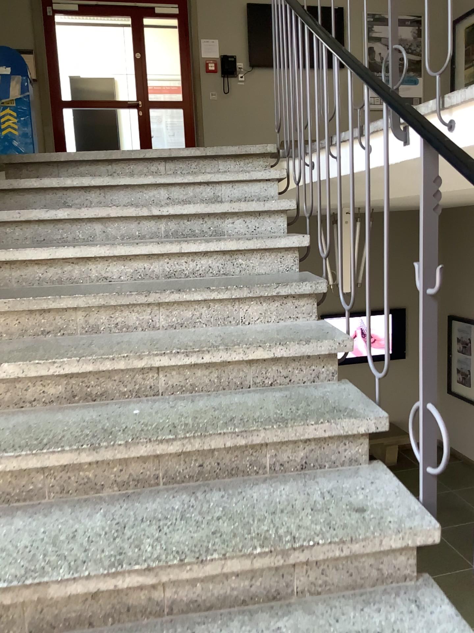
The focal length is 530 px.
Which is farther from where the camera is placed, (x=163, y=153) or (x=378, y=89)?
(x=163, y=153)

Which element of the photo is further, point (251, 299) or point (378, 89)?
point (251, 299)

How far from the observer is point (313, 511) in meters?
1.32

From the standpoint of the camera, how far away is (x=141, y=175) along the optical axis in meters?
2.93

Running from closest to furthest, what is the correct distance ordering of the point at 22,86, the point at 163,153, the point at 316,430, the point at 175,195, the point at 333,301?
the point at 316,430 < the point at 333,301 < the point at 175,195 < the point at 163,153 < the point at 22,86

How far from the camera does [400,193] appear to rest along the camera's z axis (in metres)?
2.68

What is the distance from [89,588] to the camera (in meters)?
1.14

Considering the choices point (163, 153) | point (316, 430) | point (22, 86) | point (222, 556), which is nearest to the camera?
point (222, 556)

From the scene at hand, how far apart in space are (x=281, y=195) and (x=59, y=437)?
1739mm

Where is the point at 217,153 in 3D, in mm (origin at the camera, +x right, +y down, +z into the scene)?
(-106, -885, 2982)

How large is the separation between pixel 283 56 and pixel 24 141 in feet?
9.07

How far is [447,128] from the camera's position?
2.02 metres

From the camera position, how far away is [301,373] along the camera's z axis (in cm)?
177

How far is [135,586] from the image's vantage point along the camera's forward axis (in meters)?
1.15

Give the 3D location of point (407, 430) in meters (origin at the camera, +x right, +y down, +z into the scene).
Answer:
(0.45, 0.31, 1.37)

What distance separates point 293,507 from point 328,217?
1192 millimetres

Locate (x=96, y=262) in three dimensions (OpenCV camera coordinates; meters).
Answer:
(-0.60, -0.20, 2.27)

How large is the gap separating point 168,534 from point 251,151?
7.36 ft

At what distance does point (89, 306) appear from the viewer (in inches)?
79.5

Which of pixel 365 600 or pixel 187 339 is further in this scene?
pixel 187 339

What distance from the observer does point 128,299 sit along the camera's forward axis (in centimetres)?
205

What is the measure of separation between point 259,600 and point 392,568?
329 millimetres

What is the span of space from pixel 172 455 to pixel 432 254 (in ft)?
2.81
